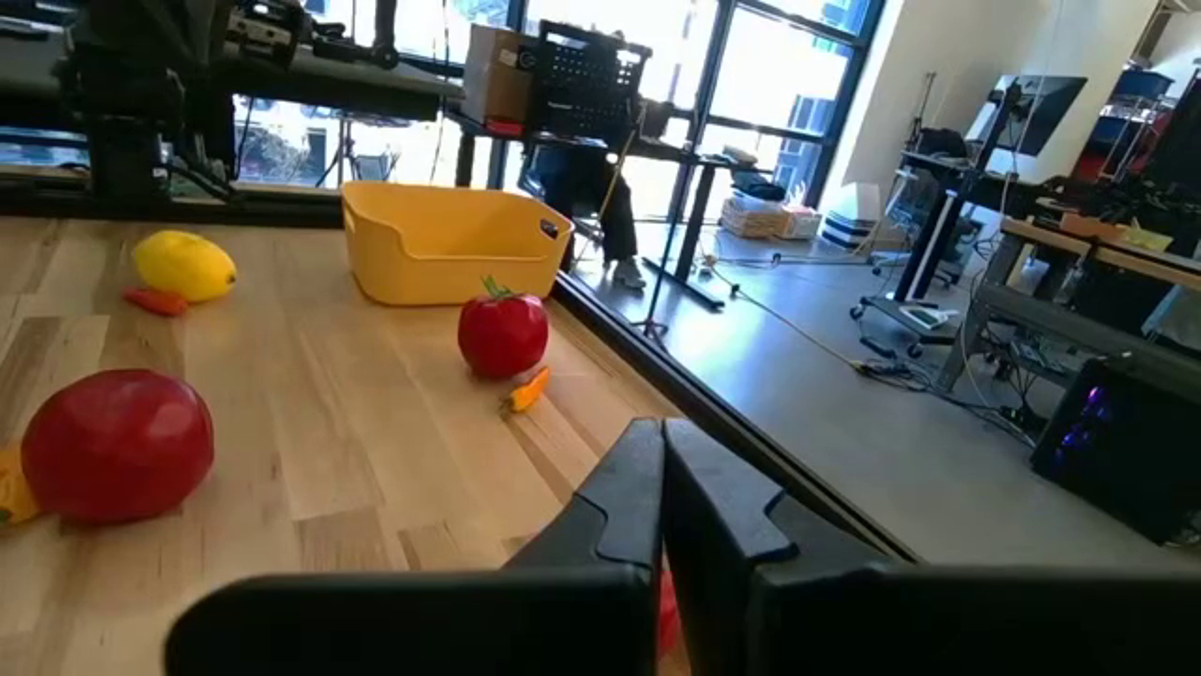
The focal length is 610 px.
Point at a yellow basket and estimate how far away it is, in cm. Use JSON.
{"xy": [436, 237], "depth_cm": 64.7}
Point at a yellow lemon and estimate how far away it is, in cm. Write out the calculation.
Location: (184, 265)
Edges: (174, 292), (195, 235)
Span in the image = √((195 - 174)² + (292 - 235)²) = 61 px
Physical span ≈ 4.6 cm
Depth = focal length × physical span / span in the image = 610 × 4.6 / 61 = 46.0 cm
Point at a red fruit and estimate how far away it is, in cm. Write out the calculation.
Location: (119, 434)
Edges: (118, 370), (118, 521)
Span in the image = 521 - 370 = 151 px
Physical span ≈ 6.5 cm
Depth = focal length × physical span / span in the image = 610 × 6.5 / 151 = 26.3 cm
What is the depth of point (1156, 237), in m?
2.15
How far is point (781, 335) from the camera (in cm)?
325.5
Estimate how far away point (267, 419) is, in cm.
35.9
